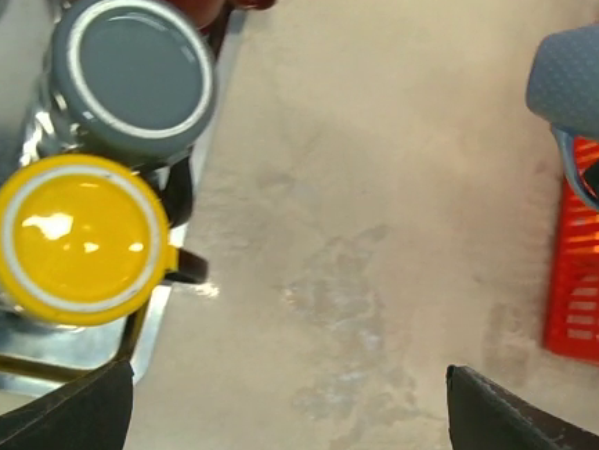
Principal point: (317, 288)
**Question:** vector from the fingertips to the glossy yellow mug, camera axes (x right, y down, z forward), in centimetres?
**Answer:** -10.3, -4.2, 10.2

